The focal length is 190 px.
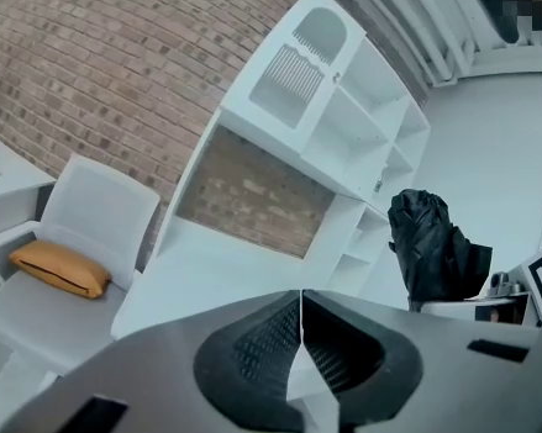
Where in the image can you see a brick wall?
(93,26)

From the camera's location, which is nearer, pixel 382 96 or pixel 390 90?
pixel 390 90

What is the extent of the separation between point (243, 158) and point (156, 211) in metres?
0.451

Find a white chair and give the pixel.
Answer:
(80, 228)

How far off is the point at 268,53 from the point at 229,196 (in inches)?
24.32

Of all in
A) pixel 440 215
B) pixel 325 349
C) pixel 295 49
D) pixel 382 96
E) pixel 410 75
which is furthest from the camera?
pixel 410 75

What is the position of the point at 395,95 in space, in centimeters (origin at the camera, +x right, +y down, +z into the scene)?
(66.0, -65.9, 75.0)

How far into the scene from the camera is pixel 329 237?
3.033ft

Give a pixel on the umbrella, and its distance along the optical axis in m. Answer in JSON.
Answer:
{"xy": [436, 248], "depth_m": 0.163}

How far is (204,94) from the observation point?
718 millimetres

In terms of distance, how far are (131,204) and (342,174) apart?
101.4cm

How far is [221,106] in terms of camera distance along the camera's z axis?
0.487m

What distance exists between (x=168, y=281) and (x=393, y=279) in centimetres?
126.3

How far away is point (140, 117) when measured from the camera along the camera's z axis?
664 millimetres

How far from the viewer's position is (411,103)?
0.722m

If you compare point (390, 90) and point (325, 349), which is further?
point (390, 90)

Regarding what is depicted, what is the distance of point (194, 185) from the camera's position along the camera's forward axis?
82.4 cm

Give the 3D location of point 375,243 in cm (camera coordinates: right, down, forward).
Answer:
(58.7, 16.3, 94.9)

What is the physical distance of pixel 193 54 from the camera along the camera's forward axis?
64.0cm

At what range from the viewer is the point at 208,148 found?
31.32 inches
